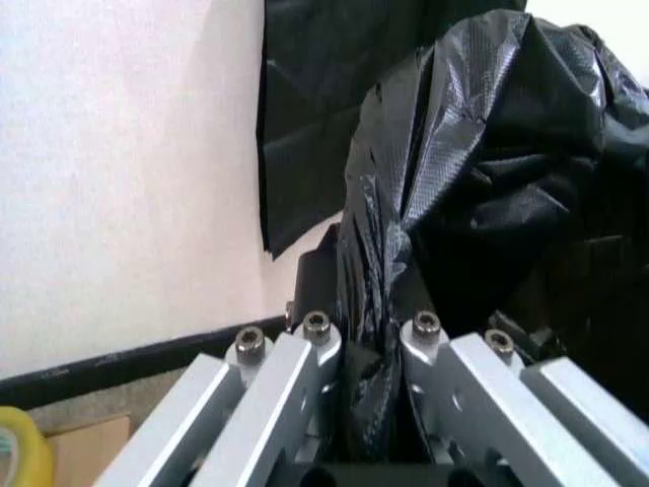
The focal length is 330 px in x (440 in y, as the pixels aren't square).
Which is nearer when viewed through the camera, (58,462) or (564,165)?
(564,165)

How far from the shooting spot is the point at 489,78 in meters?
0.121

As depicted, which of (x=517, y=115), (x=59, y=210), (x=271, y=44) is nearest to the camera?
(x=517, y=115)

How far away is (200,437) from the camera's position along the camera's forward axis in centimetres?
6.9

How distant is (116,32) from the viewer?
0.287m

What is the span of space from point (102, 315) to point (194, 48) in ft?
0.951

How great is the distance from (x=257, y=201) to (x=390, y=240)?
338 millimetres

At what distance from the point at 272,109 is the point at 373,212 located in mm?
226

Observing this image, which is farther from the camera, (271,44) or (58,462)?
(58,462)

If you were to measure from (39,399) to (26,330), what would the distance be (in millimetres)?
100

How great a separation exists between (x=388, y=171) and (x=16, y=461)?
1.468ft

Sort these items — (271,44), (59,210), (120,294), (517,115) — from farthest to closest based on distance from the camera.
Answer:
(120,294) → (59,210) → (271,44) → (517,115)

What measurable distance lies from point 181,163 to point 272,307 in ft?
0.767

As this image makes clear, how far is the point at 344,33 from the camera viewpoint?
1.087 ft

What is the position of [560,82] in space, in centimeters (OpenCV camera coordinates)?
(9.0, -4.6, 12.3)

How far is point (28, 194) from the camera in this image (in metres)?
0.325

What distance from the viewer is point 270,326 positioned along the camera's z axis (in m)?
0.545

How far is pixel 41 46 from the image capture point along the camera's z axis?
0.274 m

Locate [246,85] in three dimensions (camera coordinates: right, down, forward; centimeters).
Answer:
(-8.0, -12.7, 34.8)

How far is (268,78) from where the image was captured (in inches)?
11.46

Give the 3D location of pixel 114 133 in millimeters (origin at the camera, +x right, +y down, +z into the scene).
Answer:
(-208, -84, 325)

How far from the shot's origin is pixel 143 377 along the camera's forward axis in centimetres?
49.7

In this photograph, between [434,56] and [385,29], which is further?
[385,29]
